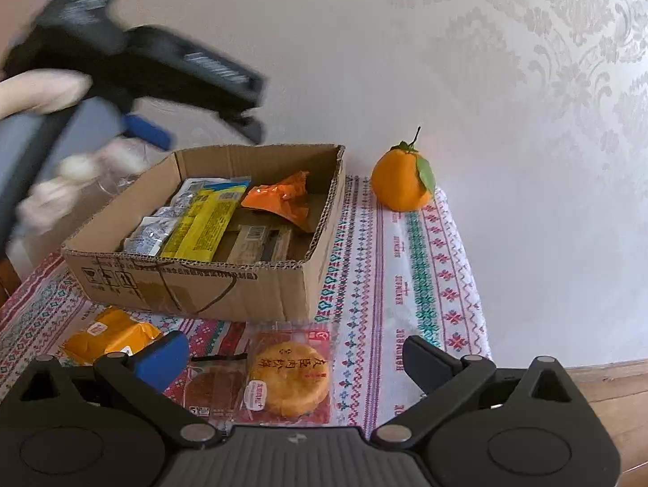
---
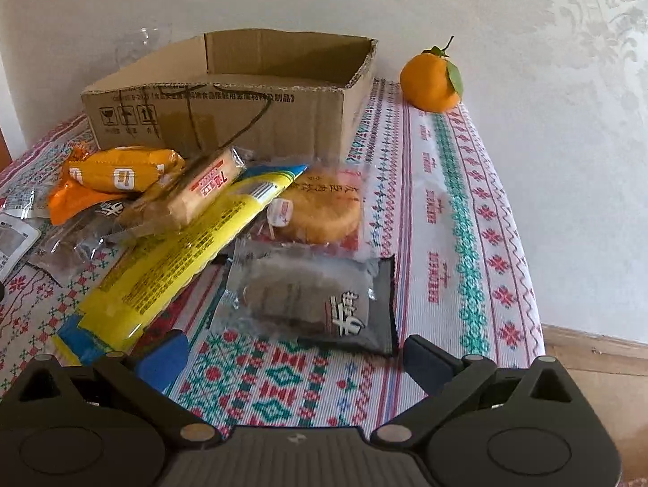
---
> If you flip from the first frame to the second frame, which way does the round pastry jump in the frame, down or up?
up
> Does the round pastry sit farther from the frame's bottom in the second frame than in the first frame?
yes
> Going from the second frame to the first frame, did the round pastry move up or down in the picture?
down
